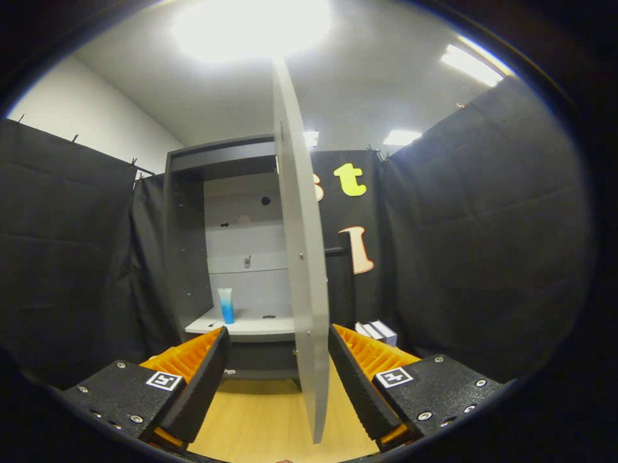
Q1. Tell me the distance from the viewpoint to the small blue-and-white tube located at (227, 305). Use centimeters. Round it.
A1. About 55cm

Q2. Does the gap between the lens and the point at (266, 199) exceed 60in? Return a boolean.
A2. False

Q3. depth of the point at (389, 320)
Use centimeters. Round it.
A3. About 101cm

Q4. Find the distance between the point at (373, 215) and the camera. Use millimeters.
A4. About 1148mm

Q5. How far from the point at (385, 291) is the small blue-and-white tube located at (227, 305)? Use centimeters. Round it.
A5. About 83cm

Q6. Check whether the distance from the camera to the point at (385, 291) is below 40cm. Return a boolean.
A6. False

